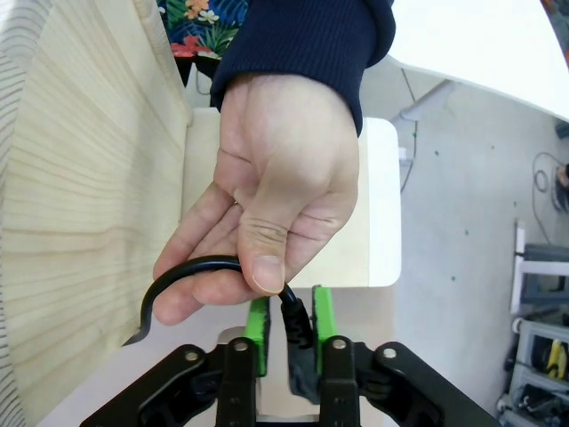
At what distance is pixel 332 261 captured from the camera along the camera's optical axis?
352 mm

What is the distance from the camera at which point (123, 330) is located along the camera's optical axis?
160mm

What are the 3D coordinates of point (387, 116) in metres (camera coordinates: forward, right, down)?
(1.414, 0.478, -0.486)

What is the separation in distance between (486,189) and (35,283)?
182.3cm

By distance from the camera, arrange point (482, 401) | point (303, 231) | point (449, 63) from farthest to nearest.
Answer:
point (482, 401) > point (449, 63) > point (303, 231)

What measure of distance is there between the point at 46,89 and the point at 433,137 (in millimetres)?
1640

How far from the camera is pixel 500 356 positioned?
142.2 centimetres

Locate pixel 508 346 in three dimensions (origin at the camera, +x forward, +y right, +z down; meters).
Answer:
(1.434, 1.280, 0.721)

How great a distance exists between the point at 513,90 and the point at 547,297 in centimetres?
134.9

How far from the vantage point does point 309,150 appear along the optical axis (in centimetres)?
13.1

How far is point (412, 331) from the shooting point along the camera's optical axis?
1366 millimetres

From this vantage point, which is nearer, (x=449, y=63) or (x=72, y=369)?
(x=72, y=369)

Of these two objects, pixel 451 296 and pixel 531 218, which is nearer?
pixel 451 296

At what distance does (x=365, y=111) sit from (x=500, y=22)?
0.899 m

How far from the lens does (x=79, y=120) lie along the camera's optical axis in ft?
0.344

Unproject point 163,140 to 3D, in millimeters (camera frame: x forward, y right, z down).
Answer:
(242, -98, -65)

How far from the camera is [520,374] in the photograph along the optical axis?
50.07 inches

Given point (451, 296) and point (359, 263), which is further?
point (451, 296)

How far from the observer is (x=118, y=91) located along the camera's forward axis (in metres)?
0.140

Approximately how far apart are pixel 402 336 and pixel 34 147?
152.9cm

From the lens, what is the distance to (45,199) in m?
0.086

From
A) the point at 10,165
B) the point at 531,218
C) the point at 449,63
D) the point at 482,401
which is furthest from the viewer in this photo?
the point at 531,218

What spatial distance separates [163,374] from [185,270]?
6.0 centimetres
